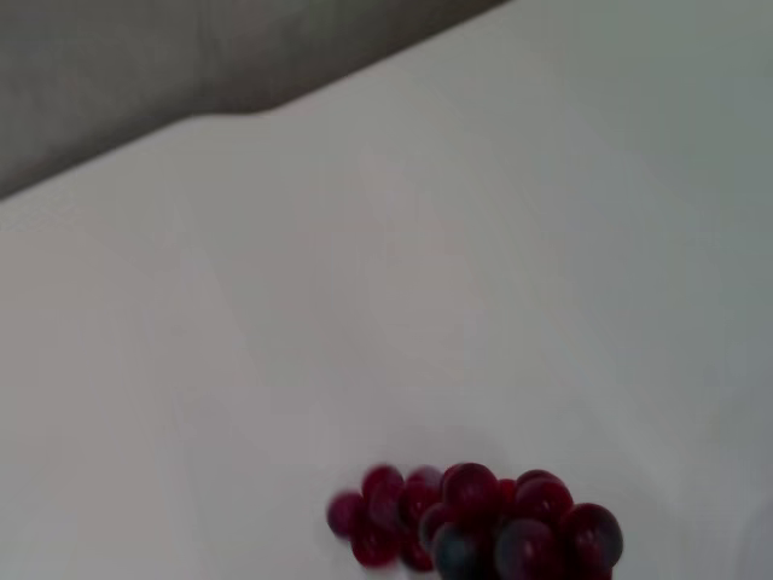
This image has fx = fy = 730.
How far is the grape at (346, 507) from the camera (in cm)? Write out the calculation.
True size: about 1.7 cm
Opposite edges: (346, 492), (346, 537)
Size in the image = 537 - 492 = 45 px
Distance = focal length * true size / size in the image = 730 * 1.7 / 45 = 27.6 cm
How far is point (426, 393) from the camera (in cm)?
32.4
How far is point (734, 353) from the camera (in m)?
0.312
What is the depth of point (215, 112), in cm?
44.9
